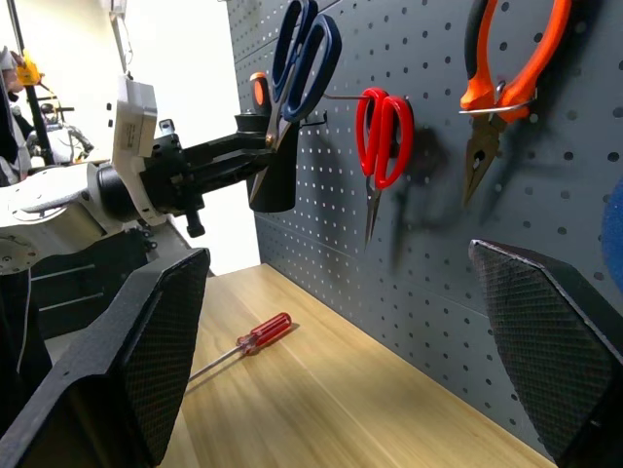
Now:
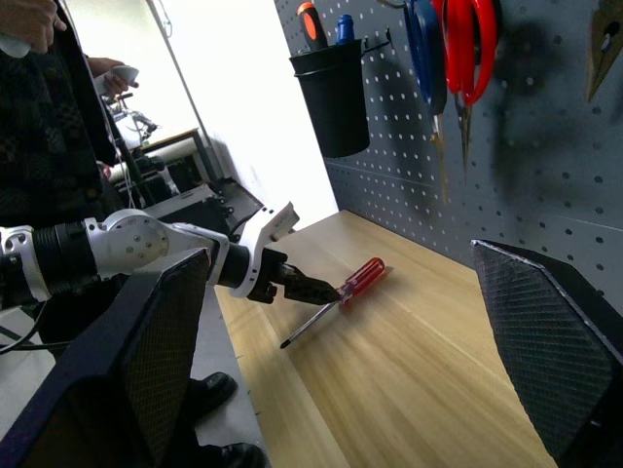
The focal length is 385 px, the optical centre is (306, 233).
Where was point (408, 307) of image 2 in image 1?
[305, 364]
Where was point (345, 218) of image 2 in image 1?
[264, 272]
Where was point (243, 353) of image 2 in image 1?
hidden
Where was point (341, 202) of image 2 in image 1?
[264, 256]
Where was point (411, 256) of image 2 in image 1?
[317, 316]
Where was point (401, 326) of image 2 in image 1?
[295, 380]
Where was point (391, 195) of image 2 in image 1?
[309, 256]
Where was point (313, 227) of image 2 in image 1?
[232, 275]
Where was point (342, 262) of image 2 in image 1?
[252, 313]
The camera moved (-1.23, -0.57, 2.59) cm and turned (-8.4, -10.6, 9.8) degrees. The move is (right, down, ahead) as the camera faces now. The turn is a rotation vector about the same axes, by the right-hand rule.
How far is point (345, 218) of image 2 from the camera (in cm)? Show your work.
In image 1: (264, 272)
Lens distortion: small
With the camera's turn undone = (264, 272) rotated by (8.4, 10.6, -9.8) degrees = (338, 216)
Parallax in x = 338 - 345 = -7 px, too small to triangulate
Estimated depth ≈ 74.6 cm
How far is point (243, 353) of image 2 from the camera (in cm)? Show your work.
In image 1: hidden, so can't triangulate
Estimated depth ≈ 46.7 cm
